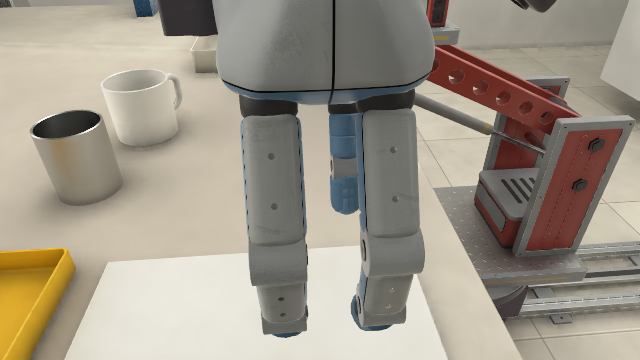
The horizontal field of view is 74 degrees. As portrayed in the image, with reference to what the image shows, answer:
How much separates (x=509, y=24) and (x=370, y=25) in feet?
12.494

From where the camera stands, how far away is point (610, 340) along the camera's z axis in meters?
1.244

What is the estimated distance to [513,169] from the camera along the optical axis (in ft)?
4.176

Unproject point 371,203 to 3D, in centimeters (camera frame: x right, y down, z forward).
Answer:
(1.6, 0.7, 13.1)

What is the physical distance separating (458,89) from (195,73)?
1.855ft

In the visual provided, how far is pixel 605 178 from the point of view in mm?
1008

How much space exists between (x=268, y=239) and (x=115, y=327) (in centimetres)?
32.3

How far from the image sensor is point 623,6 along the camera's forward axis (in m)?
3.391

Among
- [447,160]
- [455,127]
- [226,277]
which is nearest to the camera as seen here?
[226,277]

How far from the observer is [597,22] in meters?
3.446

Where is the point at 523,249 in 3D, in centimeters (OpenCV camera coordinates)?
(53.8, 18.4, 112.1)

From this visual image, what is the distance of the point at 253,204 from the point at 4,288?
0.428 meters

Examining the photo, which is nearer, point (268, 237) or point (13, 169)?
point (268, 237)

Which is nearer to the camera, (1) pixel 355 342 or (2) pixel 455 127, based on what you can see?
(1) pixel 355 342

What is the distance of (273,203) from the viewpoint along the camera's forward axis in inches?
4.99

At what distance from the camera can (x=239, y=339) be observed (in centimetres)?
36.9

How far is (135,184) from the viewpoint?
57.5 centimetres

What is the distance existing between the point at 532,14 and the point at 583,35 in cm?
52.0

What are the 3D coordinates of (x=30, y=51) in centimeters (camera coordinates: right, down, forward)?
(-72.2, -32.1, 105.8)

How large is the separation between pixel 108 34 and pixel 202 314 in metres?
1.063

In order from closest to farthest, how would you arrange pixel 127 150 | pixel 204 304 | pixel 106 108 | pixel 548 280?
pixel 204 304 → pixel 127 150 → pixel 106 108 → pixel 548 280

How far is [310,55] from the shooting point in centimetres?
11.0

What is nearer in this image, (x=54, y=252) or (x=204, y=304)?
(x=204, y=304)
